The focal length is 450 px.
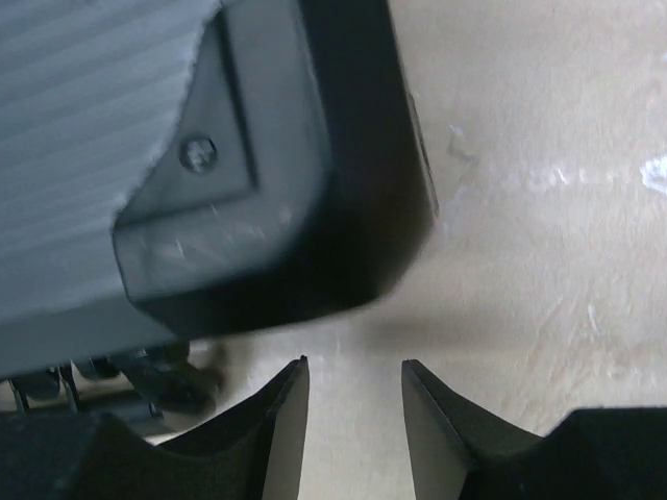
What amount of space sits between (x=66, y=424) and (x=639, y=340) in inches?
7.00

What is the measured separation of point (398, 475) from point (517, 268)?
0.322 ft

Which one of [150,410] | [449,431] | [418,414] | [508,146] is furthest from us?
[150,410]

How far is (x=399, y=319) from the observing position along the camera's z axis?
0.175 m

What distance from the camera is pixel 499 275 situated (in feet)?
0.536

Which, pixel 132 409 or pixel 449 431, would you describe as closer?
pixel 449 431

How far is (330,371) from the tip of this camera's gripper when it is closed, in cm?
4.1

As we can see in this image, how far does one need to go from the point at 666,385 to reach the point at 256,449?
156 mm

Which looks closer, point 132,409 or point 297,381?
point 297,381

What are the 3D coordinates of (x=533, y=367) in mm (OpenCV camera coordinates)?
(75, 44, 165)

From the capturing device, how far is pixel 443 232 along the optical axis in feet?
0.545

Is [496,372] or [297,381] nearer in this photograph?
[297,381]

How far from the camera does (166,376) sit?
0.541ft

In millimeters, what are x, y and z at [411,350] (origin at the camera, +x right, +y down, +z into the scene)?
(31, 39, 175)

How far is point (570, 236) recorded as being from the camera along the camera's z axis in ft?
0.510

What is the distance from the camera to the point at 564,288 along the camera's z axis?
0.520ft

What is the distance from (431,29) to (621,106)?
7.0 cm

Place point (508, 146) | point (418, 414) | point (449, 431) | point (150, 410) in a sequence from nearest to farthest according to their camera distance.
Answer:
point (449, 431)
point (418, 414)
point (508, 146)
point (150, 410)

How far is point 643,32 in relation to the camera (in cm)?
14.2

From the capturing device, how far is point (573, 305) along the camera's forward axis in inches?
6.24

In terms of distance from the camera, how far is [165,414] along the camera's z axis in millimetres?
178

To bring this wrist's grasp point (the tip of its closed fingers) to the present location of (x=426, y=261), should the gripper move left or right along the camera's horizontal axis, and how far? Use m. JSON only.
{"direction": "right", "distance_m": 0.028}

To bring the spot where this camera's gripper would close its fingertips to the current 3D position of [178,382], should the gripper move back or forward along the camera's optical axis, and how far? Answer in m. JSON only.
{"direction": "forward", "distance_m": 0.025}

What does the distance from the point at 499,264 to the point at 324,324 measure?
72 millimetres

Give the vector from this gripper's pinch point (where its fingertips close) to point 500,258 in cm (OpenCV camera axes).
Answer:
(5.4, -3.5, 1.7)

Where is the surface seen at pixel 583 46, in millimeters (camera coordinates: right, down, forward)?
(84, -68, 146)
